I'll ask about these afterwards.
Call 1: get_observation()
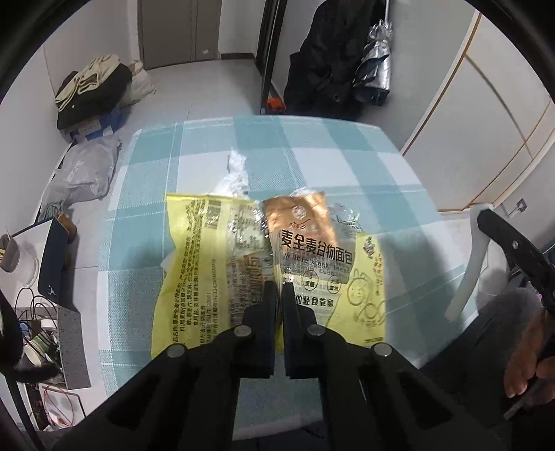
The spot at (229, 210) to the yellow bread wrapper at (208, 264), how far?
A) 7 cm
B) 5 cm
B
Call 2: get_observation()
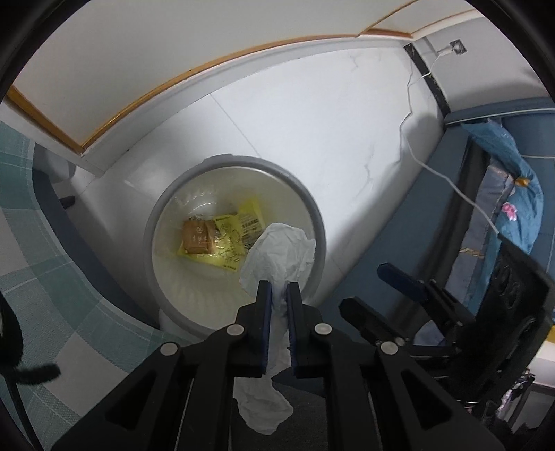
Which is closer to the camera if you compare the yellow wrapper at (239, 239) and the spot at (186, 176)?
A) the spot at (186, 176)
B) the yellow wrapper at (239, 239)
A
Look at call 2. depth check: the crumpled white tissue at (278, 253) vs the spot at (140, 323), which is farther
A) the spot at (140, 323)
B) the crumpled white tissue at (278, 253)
A
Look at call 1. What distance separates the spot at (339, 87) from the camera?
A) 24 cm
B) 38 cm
B
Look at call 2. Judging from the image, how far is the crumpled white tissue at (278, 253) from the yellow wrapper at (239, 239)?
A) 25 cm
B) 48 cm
A
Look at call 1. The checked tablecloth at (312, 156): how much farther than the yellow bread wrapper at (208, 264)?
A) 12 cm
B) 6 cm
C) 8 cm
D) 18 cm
A
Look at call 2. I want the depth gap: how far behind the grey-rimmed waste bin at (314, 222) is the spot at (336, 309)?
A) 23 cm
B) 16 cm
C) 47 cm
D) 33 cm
A
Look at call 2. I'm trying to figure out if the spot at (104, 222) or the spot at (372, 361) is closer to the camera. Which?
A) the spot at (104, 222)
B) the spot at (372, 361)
B
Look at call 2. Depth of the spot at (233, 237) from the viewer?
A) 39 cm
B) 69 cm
A
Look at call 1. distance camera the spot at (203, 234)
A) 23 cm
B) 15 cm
B
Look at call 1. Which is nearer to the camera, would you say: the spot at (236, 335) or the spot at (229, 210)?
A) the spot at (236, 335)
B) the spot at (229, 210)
A
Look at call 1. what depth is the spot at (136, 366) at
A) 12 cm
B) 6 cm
A
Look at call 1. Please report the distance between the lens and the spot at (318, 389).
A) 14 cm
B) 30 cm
A
